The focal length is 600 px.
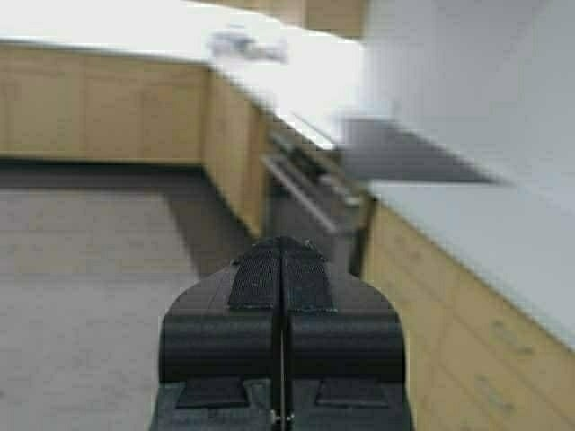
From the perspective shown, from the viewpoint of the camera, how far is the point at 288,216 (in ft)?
7.483

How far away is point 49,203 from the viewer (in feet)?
9.872

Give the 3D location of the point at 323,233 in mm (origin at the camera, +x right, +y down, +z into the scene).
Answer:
(114, 5, 1997)

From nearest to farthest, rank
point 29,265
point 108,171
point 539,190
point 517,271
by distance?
point 517,271, point 539,190, point 29,265, point 108,171

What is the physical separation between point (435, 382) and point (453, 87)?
3.784ft

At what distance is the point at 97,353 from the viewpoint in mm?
1993

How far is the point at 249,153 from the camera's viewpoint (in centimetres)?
287.0

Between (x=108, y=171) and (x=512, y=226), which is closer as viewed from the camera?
(x=512, y=226)

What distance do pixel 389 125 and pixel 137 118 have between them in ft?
5.200

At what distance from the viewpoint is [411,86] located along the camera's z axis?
2.394 meters

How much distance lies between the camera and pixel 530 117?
1.830 m

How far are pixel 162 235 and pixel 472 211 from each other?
166.0cm

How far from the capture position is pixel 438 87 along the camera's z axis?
7.325 feet

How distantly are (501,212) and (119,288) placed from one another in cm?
148.5

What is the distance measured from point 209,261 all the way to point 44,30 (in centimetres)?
171.5

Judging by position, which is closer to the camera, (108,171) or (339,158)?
(339,158)

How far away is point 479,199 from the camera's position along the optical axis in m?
1.699

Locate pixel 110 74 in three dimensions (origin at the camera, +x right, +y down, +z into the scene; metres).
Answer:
(-0.975, -0.862, 3.252)

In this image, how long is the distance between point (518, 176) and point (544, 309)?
0.843 metres

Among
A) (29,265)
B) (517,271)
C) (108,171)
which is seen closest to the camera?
(517,271)

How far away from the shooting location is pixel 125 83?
3.292 metres

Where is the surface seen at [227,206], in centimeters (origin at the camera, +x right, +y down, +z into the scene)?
(-34.1, -14.6, 328.6)

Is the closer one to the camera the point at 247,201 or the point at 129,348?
the point at 129,348
